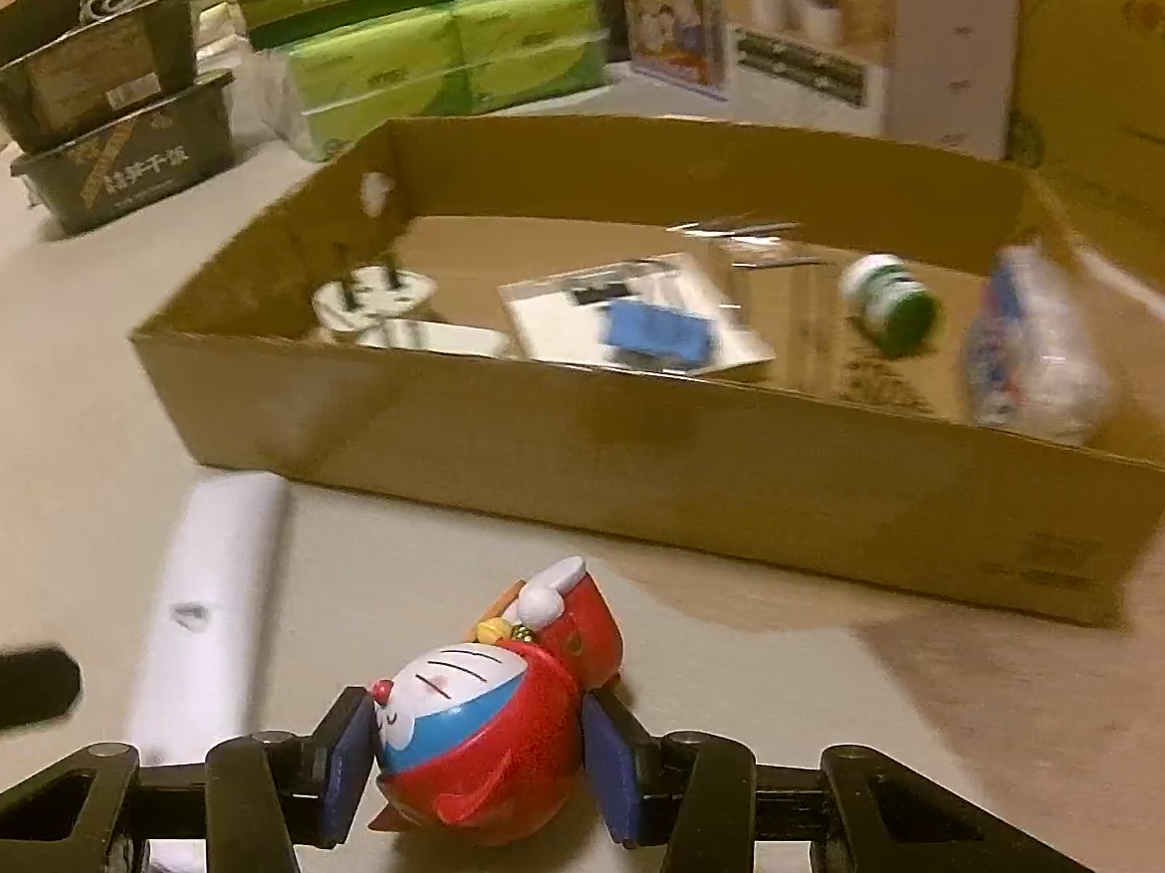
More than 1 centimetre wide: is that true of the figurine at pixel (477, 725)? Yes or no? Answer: yes
